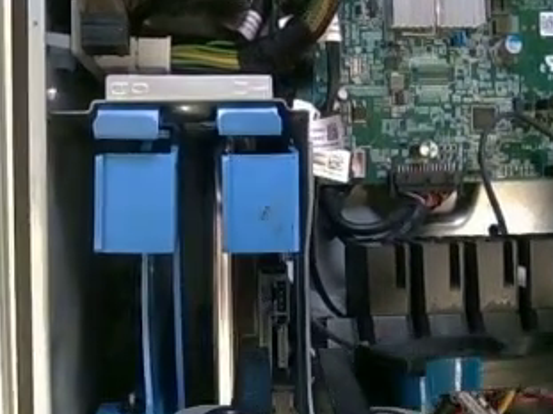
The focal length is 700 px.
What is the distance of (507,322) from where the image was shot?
26.5 cm

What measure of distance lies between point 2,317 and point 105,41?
7.67 inches

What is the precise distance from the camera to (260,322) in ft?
0.64

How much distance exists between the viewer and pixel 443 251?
0.26 meters

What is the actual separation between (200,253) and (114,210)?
0.138ft

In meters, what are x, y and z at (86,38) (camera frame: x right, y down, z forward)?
(-0.055, -0.049, 0.196)

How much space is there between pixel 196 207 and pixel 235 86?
0.04 meters

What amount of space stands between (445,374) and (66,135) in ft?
0.48

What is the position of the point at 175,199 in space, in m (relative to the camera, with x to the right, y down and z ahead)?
(-0.027, -0.002, 0.187)

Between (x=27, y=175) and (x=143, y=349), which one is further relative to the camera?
(x=143, y=349)

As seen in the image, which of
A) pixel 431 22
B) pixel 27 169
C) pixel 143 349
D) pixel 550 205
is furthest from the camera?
pixel 550 205

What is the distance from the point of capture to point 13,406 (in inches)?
13.40

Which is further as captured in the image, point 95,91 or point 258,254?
point 95,91

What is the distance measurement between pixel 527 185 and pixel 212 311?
0.21 meters

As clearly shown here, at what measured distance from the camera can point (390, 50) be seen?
0.33 meters

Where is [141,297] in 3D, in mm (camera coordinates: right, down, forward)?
(-42, 28, 215)

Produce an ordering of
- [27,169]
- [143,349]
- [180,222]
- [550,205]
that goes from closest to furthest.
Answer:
[27,169] → [180,222] → [143,349] → [550,205]

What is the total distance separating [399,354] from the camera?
24.8cm

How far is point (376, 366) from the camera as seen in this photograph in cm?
25.3

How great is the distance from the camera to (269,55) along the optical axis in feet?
0.84

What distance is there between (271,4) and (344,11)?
0.04 meters

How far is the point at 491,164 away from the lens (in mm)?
341

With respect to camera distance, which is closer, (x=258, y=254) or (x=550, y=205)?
(x=258, y=254)
